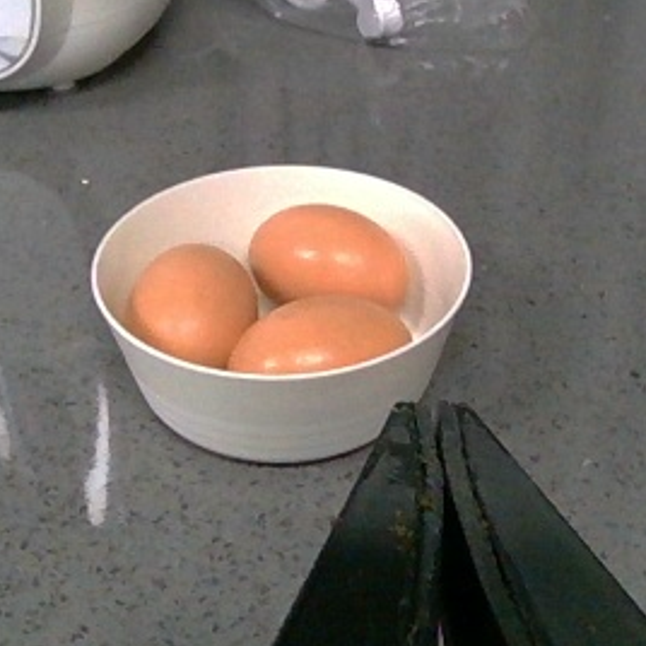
> Could a parallel gripper set to 8 cm close around the white bowl? Write 1 for yes and 0 for no.
0
> Which one is more distant from the lens: the white bowl or the topmost egg?
The topmost egg
